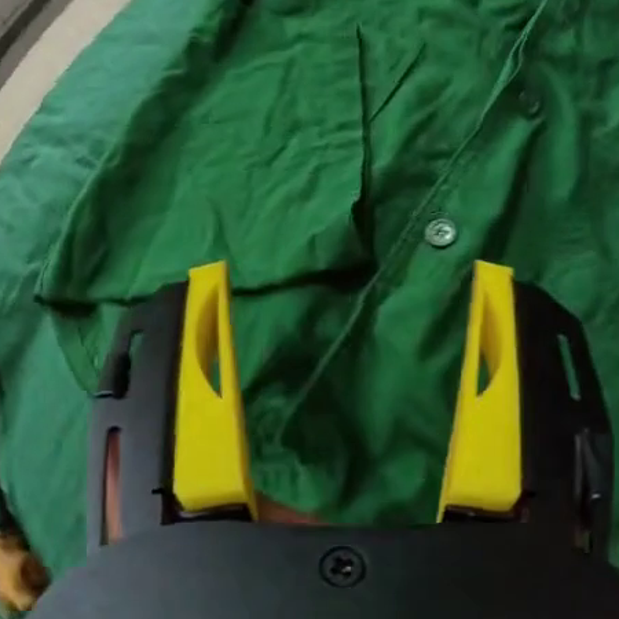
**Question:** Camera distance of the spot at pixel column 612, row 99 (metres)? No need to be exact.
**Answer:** Roughly 0.19 metres from the viewpoint.

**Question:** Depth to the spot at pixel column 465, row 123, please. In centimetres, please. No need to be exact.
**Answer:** That's 22 centimetres.

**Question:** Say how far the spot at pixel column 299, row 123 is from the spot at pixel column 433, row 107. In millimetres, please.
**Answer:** 94 millimetres or so.

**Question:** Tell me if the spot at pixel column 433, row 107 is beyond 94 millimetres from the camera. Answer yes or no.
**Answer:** yes

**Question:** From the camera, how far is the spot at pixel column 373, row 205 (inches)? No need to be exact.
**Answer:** I'd estimate 9 inches.

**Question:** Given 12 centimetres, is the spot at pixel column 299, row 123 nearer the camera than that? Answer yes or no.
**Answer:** no

